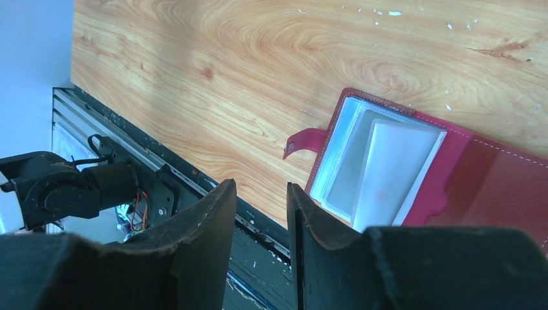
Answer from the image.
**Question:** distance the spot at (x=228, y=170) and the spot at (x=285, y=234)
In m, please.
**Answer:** 0.096

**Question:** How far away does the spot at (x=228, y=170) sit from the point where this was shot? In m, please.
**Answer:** 0.317

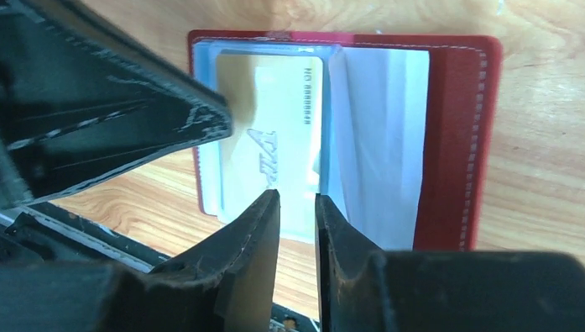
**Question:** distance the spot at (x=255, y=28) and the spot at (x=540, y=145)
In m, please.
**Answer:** 0.134

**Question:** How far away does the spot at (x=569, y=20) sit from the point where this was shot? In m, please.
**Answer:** 0.119

